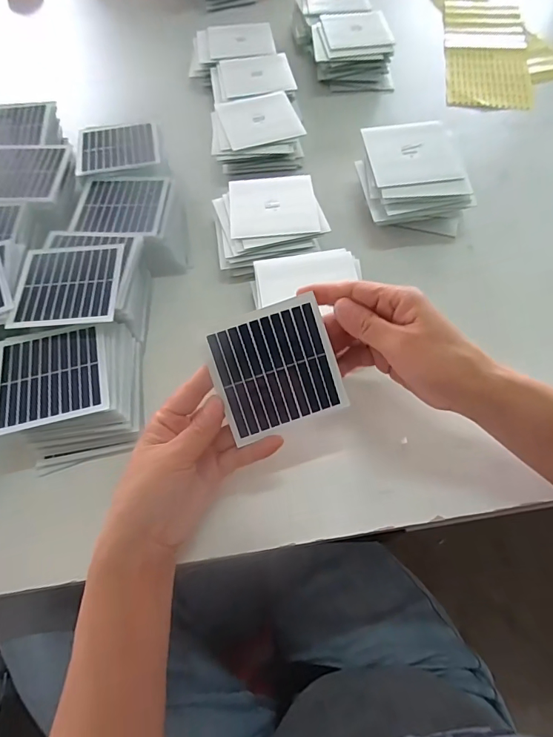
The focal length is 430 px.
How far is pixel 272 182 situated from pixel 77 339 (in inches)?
10.51

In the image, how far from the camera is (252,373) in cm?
31.6

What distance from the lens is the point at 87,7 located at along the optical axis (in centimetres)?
85.0

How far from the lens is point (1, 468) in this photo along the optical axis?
355 millimetres

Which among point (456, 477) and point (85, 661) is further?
point (456, 477)

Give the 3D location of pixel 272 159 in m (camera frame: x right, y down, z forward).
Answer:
(-0.005, -0.250, 0.519)

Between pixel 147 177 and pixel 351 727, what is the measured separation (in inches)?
22.33

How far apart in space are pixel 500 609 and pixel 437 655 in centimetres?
64.3

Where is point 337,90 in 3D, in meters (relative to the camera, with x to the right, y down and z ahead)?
(0.089, -0.406, 0.634)

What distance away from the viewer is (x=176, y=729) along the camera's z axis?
1.235ft

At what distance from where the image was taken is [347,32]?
2.030ft

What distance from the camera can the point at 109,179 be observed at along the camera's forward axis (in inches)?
18.68

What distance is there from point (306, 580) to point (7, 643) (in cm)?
29.9

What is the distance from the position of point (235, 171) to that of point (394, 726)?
0.59 meters

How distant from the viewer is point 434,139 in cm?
46.3

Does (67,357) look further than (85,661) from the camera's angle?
Yes

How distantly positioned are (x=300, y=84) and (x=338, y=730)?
765 millimetres

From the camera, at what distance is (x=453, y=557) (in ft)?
3.30

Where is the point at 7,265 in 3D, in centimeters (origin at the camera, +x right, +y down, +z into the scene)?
(-24.5, -9.4, 39.7)

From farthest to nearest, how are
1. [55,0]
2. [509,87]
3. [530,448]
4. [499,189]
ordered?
[55,0] → [509,87] → [499,189] → [530,448]

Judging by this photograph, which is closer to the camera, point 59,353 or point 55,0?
point 59,353

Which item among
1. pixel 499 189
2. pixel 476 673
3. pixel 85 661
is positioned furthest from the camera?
pixel 499 189

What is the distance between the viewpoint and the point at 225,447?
319 millimetres
